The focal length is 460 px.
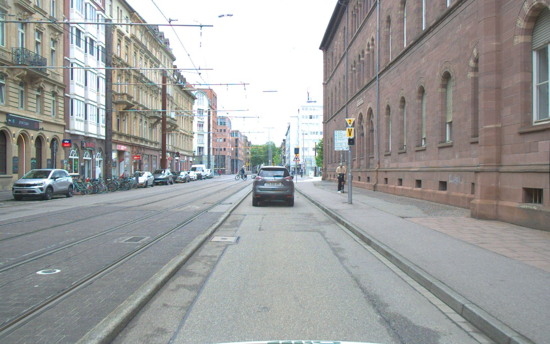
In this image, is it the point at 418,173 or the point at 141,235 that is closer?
the point at 141,235

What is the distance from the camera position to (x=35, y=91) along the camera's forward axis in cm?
3203

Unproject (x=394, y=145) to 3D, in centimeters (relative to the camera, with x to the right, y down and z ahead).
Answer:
(659, -128, 2642)

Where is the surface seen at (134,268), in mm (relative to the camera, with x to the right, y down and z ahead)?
(-2099, 1371, 6698)

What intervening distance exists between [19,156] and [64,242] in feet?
84.3

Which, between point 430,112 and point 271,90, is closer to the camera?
point 430,112

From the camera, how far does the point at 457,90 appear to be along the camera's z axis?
1754 centimetres

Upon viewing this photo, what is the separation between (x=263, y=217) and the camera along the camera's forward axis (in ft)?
50.2

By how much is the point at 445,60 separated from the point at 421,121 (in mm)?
4230

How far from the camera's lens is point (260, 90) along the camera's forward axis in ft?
173

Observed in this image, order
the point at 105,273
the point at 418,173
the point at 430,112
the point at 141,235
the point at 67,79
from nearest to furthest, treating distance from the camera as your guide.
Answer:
the point at 105,273, the point at 141,235, the point at 430,112, the point at 418,173, the point at 67,79

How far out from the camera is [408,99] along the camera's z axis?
2377 cm

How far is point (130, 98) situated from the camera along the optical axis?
5013 cm

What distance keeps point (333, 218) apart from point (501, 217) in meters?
5.05

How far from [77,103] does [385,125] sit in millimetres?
24918

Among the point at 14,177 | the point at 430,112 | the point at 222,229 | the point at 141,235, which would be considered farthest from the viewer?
the point at 14,177

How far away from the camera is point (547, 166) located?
10.7 metres

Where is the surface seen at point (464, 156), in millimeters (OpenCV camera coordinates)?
(6798, -448, 17026)

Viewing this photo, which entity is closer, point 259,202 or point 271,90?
point 259,202

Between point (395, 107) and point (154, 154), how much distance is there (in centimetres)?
4492

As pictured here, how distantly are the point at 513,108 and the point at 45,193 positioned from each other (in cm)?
2151

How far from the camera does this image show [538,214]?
10854 millimetres

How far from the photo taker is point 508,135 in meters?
12.6
